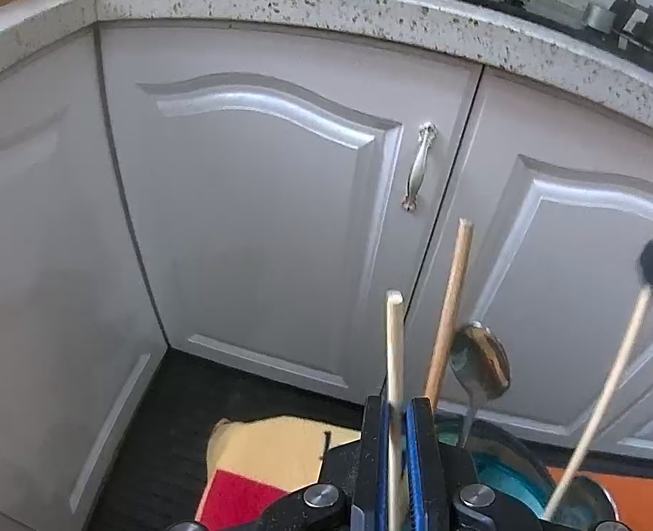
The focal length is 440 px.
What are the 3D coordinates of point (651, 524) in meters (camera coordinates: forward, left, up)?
(0.250, -0.274, -0.221)

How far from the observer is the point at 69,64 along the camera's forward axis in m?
0.411

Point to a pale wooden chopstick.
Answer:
(394,355)

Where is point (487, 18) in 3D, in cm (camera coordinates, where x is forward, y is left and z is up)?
(31.4, -12.7, 21.5)

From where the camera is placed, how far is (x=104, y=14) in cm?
39.2

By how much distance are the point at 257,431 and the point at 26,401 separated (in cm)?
38.1

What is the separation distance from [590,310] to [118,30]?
2.287 ft

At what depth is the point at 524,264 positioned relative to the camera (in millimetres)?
494

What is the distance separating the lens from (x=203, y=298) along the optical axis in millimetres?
730

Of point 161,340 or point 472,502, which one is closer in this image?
point 472,502

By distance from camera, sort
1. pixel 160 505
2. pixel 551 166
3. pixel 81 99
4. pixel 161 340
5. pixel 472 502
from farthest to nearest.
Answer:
pixel 161 340
pixel 160 505
pixel 81 99
pixel 551 166
pixel 472 502

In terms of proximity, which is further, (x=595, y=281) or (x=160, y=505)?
(x=160, y=505)

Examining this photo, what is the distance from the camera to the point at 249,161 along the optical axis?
510mm

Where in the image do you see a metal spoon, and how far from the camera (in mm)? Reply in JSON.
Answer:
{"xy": [479, 352], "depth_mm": 156}

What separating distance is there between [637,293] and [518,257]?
0.176 m

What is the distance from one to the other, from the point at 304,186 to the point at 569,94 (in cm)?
30.9

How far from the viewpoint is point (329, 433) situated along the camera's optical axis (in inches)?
12.59

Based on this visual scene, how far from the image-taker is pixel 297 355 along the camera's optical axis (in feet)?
2.517

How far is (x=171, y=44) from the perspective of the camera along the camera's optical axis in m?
0.427
